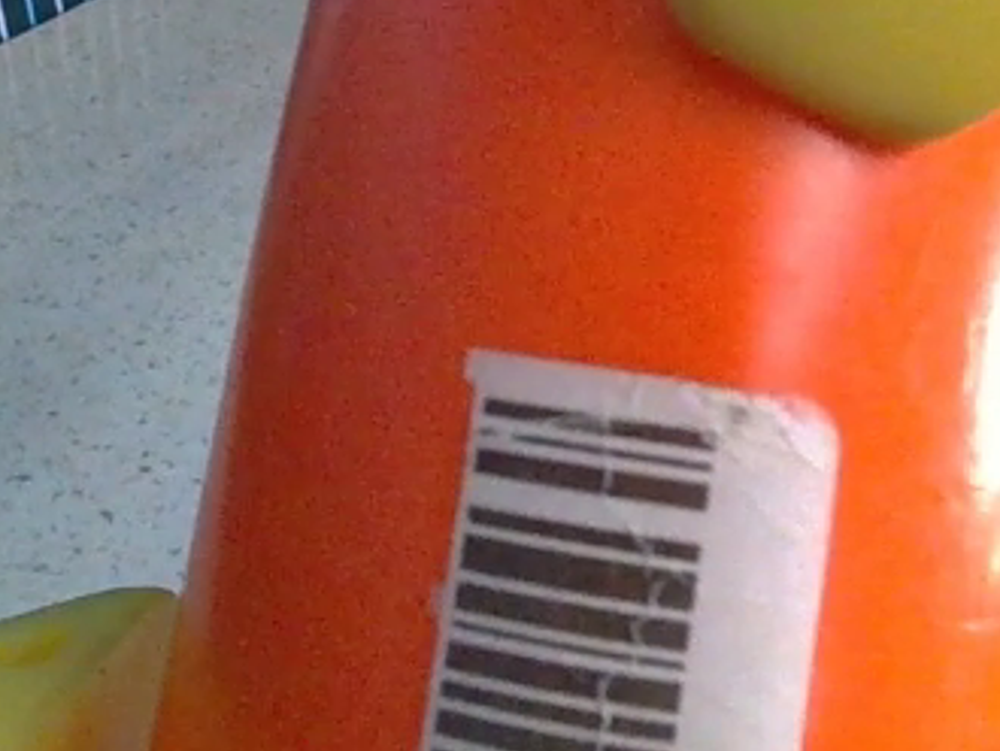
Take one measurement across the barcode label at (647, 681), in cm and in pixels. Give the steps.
Real size ≈ 1.7 cm
Edges: (438, 653), (804, 703)
Size in pixels = sqrt((804 - 438)^2 + (703 - 653)^2) = 369 px
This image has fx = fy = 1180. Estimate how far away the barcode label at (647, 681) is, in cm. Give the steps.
Distance from the camera = focal length * real size / size in pixels = 1180 * 1.7 / 369 = 5.4 cm
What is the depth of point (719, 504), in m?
0.053
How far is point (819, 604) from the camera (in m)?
0.054
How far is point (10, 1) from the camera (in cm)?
58.2
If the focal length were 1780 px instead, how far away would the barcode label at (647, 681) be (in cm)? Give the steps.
Distance from the camera = focal length * real size / size in pixels = 1780 * 1.7 / 369 = 8.2 cm
